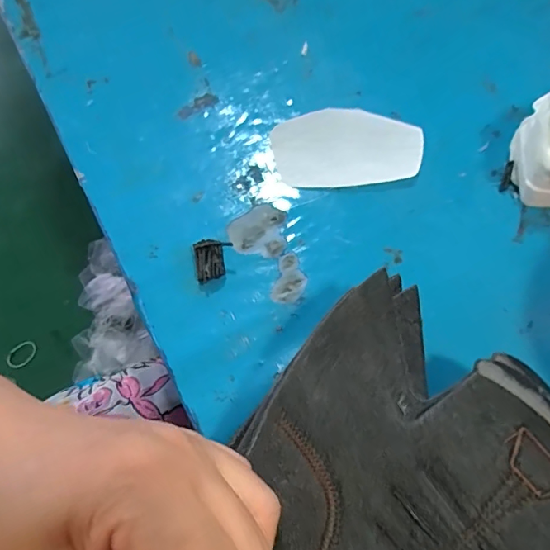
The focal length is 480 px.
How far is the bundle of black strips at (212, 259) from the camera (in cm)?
27.6
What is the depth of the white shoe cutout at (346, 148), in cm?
30.2
